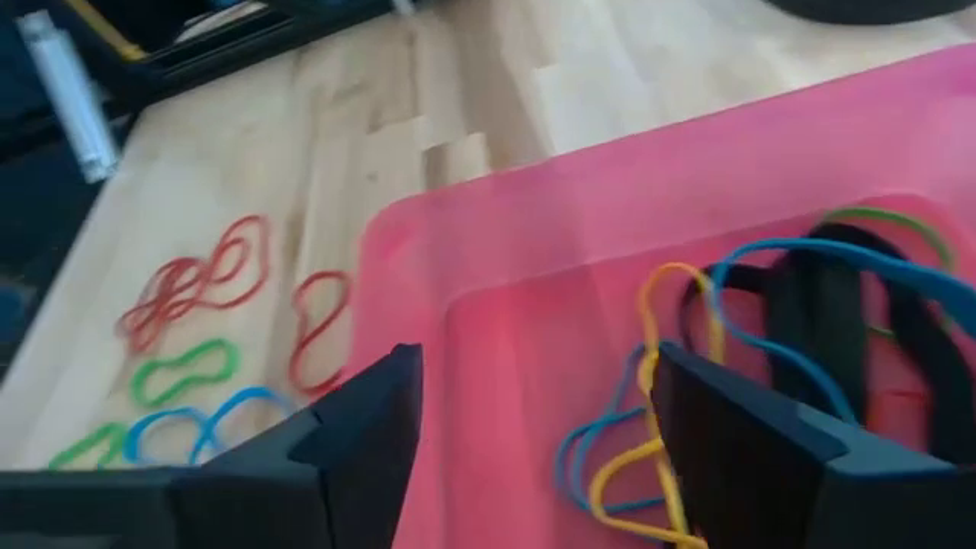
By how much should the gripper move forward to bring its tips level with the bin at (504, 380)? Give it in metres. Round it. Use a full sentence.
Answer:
The forward offset of the bin at (504, 380) from the gripper's fingertips along the tool axis is 0.10 m.
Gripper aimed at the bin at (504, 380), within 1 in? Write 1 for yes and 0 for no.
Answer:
0
